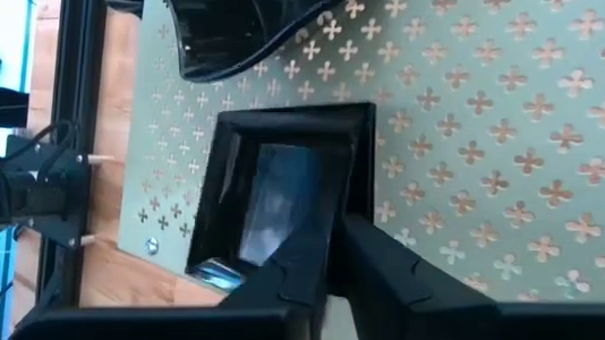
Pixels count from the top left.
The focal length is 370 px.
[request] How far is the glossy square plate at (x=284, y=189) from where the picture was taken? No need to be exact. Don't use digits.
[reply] Thirteen centimetres.
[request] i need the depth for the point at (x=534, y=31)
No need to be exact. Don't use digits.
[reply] Eleven centimetres.
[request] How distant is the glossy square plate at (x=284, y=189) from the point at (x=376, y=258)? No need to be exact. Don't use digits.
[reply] Six centimetres.
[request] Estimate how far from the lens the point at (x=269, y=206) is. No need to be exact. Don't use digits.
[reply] Thirteen centimetres.
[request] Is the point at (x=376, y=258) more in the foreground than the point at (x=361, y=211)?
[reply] Yes.
